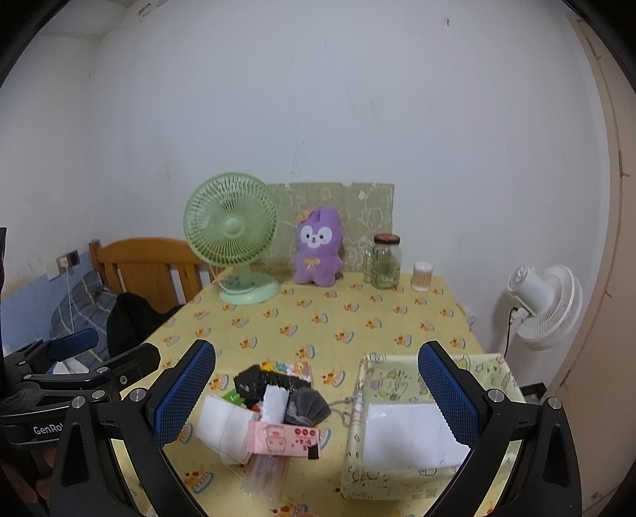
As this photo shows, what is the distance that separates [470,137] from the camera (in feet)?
1.808

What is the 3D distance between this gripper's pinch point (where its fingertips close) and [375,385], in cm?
20.3

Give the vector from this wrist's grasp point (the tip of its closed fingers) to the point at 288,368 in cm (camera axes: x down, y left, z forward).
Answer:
(11.2, 4.3, 23.2)

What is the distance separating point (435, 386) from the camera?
3.38 inches

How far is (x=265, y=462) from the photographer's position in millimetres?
213

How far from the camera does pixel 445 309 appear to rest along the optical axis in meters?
0.537

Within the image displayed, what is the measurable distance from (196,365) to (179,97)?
0.996m

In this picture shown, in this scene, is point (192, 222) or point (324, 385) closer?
point (324, 385)

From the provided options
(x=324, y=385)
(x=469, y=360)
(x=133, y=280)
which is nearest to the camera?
(x=469, y=360)

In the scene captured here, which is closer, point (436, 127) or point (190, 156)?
point (436, 127)

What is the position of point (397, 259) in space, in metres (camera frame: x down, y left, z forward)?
(-0.034, -0.218, 0.631)

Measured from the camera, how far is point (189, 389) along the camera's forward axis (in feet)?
0.256

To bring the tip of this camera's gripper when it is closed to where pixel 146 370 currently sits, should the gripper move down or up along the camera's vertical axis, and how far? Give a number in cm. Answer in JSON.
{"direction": "down", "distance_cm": 2.2}

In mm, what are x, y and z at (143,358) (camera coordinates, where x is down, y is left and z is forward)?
(52, 103, 113)

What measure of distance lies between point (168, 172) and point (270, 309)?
26.61 inches

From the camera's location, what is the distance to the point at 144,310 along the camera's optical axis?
79.6 cm

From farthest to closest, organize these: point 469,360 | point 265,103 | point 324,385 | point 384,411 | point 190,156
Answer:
point 190,156, point 265,103, point 324,385, point 384,411, point 469,360

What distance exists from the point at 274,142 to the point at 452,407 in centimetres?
76.8

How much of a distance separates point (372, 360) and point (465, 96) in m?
0.795

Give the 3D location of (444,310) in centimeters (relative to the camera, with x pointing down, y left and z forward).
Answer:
(9.1, -31.3, 53.7)

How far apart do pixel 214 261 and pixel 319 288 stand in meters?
0.294

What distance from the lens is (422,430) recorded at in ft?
0.816

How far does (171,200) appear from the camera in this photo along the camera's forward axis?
79.2 centimetres

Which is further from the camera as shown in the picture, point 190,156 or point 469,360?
point 190,156

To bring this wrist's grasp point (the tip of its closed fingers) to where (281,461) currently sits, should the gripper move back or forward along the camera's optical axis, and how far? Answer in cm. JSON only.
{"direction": "forward", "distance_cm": 9.0}

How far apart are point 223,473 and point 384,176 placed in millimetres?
755

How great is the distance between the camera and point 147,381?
332 millimetres
